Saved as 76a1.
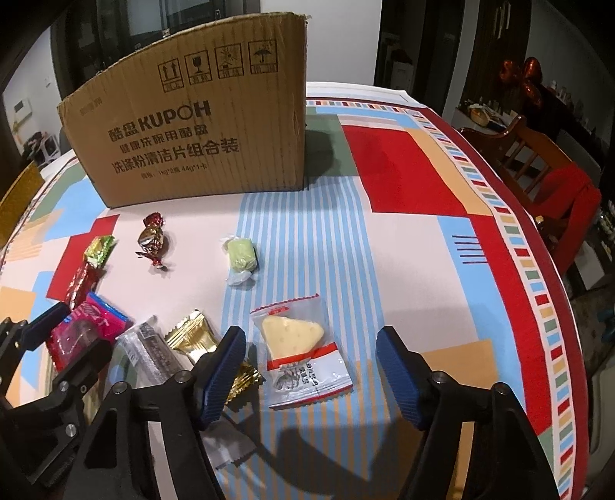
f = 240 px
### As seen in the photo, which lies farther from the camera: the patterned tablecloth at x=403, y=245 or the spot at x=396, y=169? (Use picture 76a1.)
spot at x=396, y=169

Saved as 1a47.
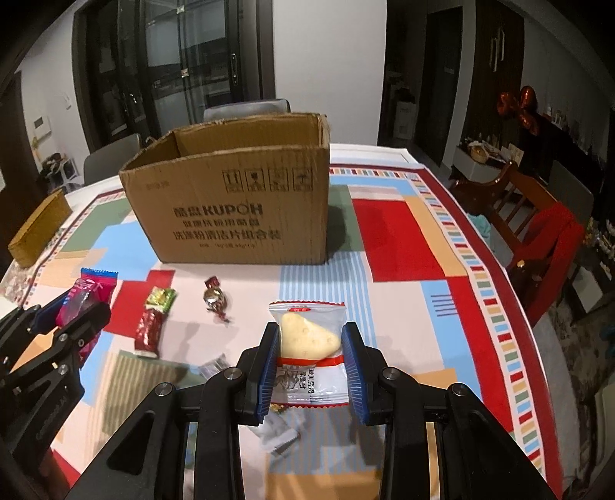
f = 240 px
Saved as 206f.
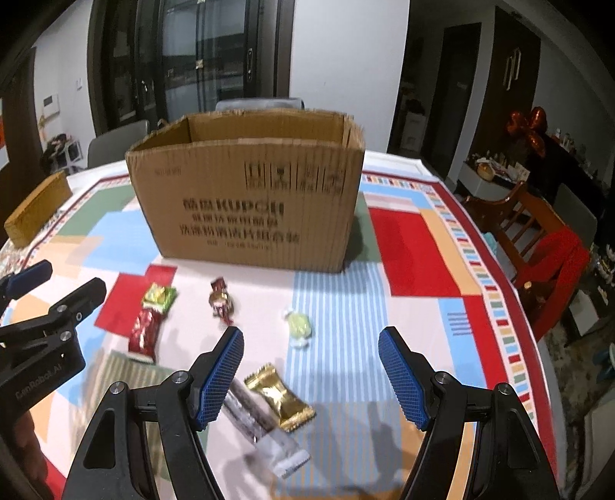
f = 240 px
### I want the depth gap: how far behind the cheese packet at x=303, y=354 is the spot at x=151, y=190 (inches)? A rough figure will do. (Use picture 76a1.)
3

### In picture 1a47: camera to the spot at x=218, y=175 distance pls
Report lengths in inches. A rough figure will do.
8

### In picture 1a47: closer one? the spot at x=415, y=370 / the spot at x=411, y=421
spot at x=411, y=421

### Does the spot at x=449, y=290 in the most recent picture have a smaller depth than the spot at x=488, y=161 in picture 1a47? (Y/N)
Y.

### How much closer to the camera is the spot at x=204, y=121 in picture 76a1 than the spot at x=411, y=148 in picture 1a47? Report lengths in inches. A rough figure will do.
101

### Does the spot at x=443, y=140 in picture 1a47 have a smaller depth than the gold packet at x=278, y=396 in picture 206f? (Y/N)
N.

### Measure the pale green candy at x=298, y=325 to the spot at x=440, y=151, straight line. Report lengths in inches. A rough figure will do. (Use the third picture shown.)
124

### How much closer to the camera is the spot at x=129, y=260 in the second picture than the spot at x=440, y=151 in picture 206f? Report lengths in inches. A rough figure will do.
84

